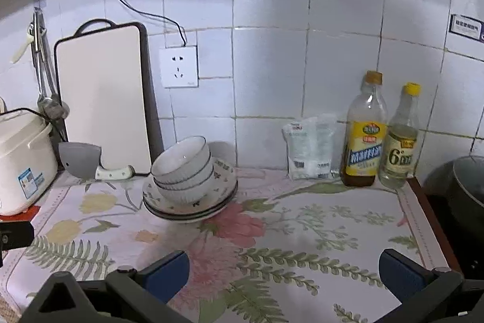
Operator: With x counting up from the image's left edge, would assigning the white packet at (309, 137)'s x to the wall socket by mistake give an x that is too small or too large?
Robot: too large
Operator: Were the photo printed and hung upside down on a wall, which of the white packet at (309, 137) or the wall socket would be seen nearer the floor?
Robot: the wall socket
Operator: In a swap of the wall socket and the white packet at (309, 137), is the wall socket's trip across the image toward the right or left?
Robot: right
